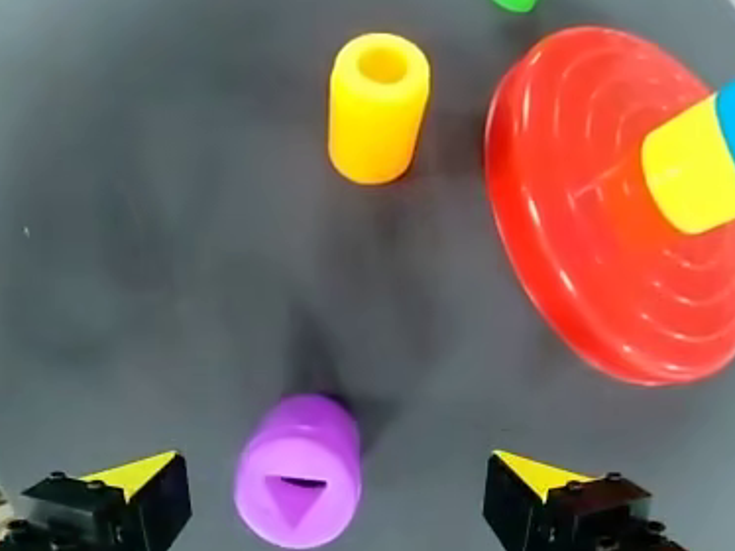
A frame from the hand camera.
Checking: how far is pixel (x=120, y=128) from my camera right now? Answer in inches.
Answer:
6.0 inches.
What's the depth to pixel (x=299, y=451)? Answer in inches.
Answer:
3.4 inches.
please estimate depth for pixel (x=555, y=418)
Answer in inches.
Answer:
5.6 inches.
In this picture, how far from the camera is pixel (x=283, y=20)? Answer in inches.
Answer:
6.5 inches.
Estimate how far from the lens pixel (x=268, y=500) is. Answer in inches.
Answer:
3.2 inches.
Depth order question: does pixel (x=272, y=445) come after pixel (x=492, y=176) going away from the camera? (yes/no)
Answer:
No.
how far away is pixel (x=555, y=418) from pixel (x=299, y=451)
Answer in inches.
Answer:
4.1 inches.
